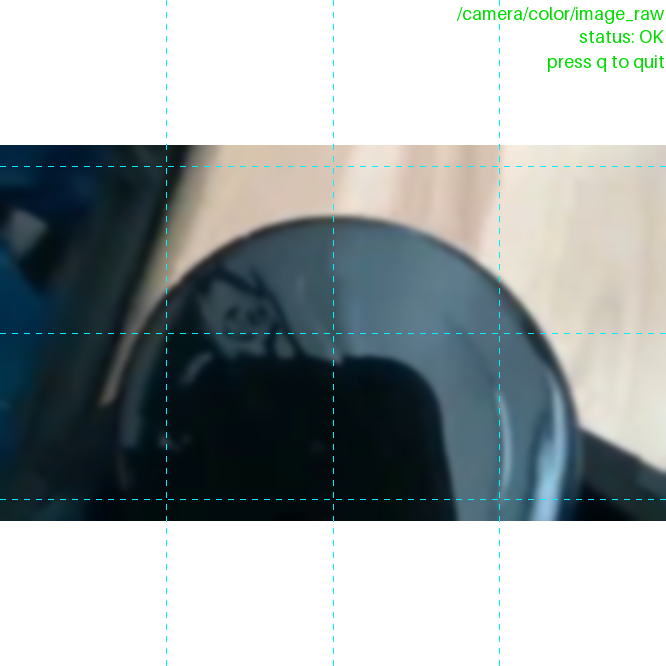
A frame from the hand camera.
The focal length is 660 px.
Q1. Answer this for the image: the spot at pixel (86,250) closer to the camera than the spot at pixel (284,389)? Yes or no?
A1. No.

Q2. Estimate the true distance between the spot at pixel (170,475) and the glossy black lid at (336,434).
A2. It comes to 1.7 cm.

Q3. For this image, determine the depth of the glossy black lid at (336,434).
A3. That's 6.7 cm.

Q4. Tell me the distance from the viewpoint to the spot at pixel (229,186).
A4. I'd estimate 21.2 cm.

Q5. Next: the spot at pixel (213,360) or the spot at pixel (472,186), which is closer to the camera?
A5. Closer: the spot at pixel (213,360)

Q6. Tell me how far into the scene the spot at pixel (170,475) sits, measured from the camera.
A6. Roughly 6.7 cm from the viewpoint.

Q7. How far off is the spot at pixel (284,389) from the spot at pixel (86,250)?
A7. I get 15.7 cm.

